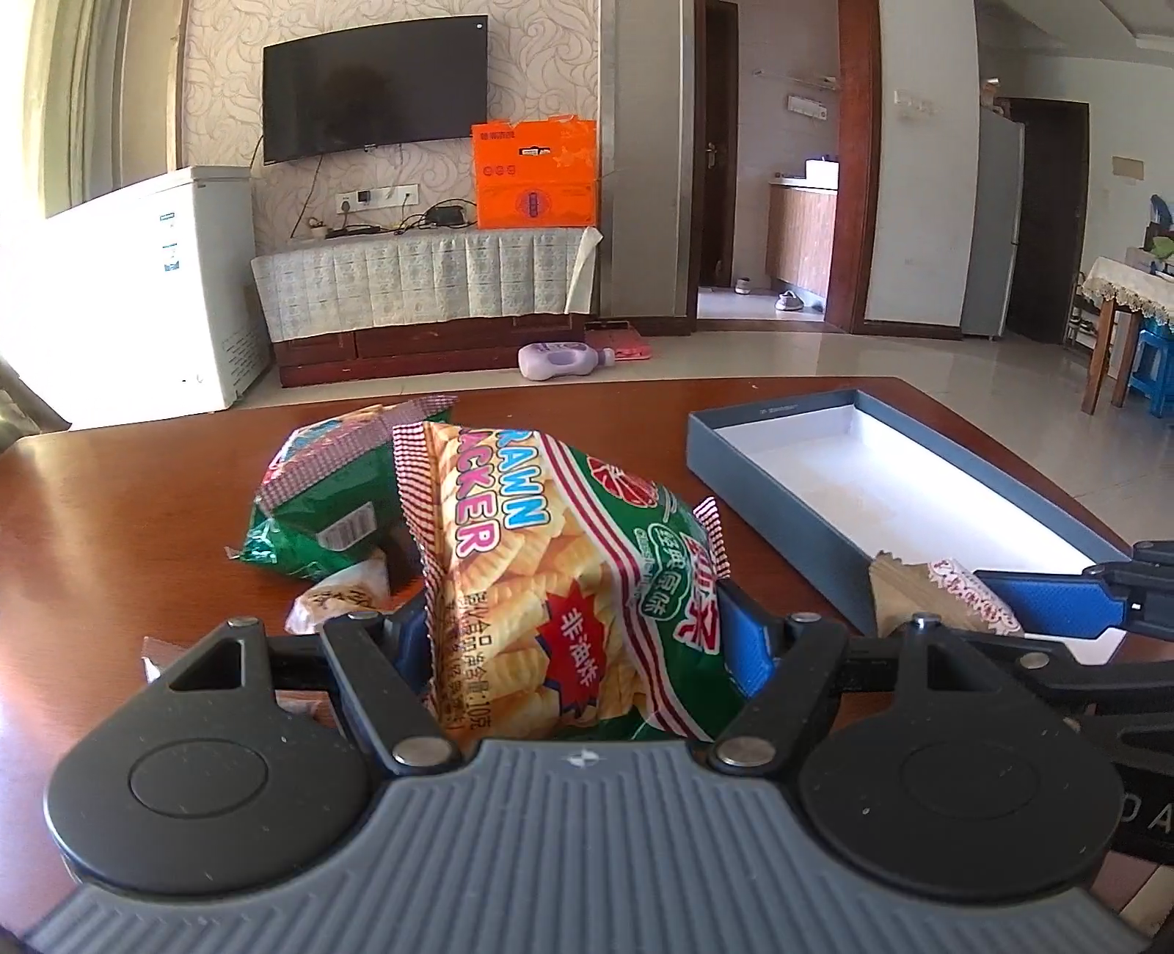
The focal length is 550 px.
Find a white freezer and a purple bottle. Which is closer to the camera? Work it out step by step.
White freezer: pixel (147, 287), depth ≈ 134.4 cm
Purple bottle: pixel (562, 360), depth ≈ 185.8 cm
Comparison: 134.4 < 185.8
Answer: white freezer
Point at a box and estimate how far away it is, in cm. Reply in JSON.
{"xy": [771, 423], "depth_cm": 41.1}
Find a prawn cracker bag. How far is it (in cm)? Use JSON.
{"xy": [558, 558], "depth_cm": 11.4}
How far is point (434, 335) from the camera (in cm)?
189.2
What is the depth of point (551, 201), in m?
1.72
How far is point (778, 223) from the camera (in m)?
3.36
